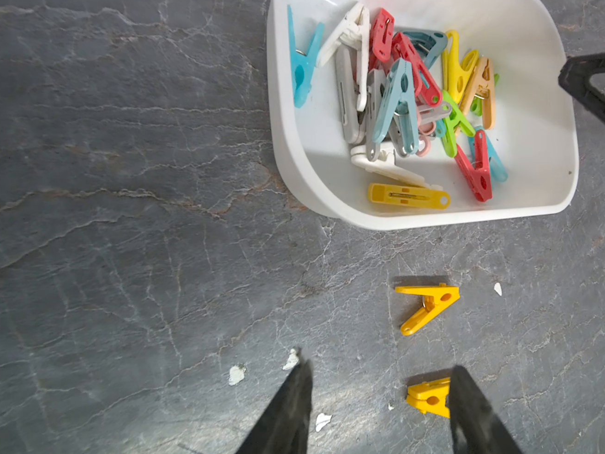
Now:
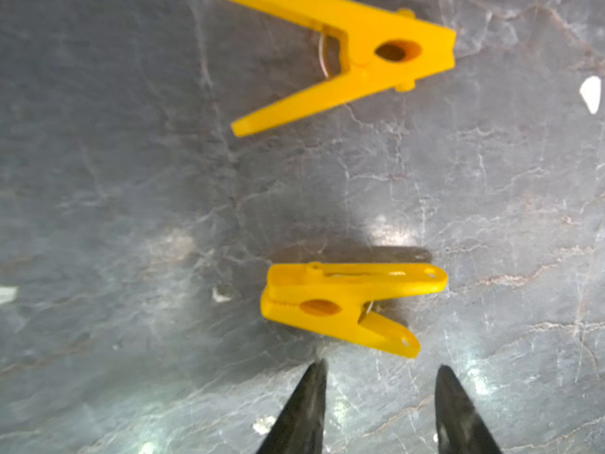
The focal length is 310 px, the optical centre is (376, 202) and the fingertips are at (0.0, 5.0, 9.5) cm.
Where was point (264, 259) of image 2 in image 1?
[404, 385]
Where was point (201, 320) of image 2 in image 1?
[384, 421]
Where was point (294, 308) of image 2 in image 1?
[424, 402]
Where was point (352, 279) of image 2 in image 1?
[439, 385]
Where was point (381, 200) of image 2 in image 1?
[439, 349]
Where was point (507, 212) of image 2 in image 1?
[482, 344]
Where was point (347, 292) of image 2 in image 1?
[440, 390]
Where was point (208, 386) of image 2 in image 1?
out of view
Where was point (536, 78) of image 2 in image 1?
[479, 289]
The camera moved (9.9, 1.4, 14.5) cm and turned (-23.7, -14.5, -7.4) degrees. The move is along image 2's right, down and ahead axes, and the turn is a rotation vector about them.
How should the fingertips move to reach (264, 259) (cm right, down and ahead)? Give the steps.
In image 1: (404, 385)
Lens distortion: small
Corrected for the turn = (404, 385) rotated by (23.7, 14.5, 7.4) degrees = (463, 250)
Parallax in x = 463 − 264 = 199 px
Pixels from centre = 463 − 376 = 87 px
Depth = (focal length × move right − pixels from centre × move ahead) / parallax = (310 × 9.9 − 87 × 14.5) / 199 = (3069 − 1261.5) / 199 = 1807.5 / 199 = 9.1 cm
Right of the camera = (x − centre x) × depth / focal length = (264 − 376) × 9.1 / 310 = -3.3 cm
Down from the camera = (y − centre y) × depth / focal length = (259 − 202) × 9.1 / 310 = 1.7 cm
Offset = (right, down, depth) − fingertips = (-3.3, 1.7, 9.1) − (0.0, 5.0, 9.5) = (-3.3, -3.3, -0.4) cm
Between the fingers? no
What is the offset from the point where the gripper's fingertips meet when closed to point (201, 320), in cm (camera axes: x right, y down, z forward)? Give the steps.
In image 1: (384, 421)
Lens distortion: small
Corrected for the turn = (384, 421) rotated by (23.7, 14.5, 7.4) degrees = (440, 272)
Parallax in x = 440 − 201 = 239 px
Pixels from centre = 440 − 376 = 64 px
Depth = (focal length × move right − pixels from centre × move ahead) / parallax = (310 × 9.9 − 64 × 14.5) / 239 = (3069 − 928) / 239 = 2141 / 239 = 9.0 cm
Right of the camera ≈ -5.1 cm
Down from the camera ≈ 3.2 cm
Offset = (right, down, depth) − fingertips = (-5.1, 3.2, 9.0) − (0.0, 5.0, 9.5) = (-5.1, -1.8, -0.5) cm
Between the fingers? no
